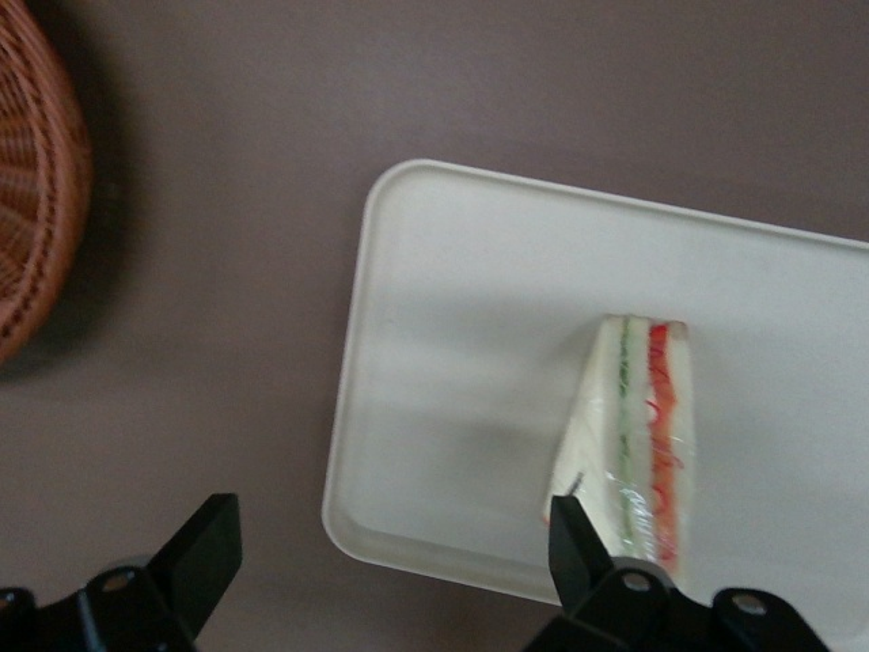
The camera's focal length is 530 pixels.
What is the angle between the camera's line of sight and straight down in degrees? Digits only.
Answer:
14
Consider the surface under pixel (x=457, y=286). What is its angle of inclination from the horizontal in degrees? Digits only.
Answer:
0
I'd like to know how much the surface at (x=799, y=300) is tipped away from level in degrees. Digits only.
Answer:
0
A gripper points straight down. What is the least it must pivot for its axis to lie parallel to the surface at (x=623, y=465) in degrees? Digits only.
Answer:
56
